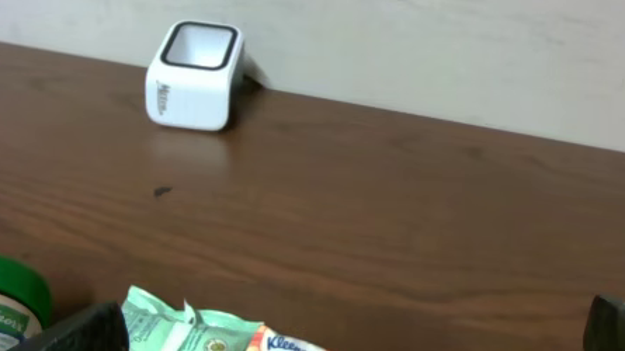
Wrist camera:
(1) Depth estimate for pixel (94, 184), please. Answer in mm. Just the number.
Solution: 407
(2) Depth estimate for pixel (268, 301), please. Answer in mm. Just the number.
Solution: 312
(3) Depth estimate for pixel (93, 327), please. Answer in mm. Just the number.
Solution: 88
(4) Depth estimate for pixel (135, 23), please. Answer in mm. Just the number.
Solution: 616
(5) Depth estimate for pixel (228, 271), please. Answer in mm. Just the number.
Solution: 332
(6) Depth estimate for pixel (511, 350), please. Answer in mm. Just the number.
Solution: 291
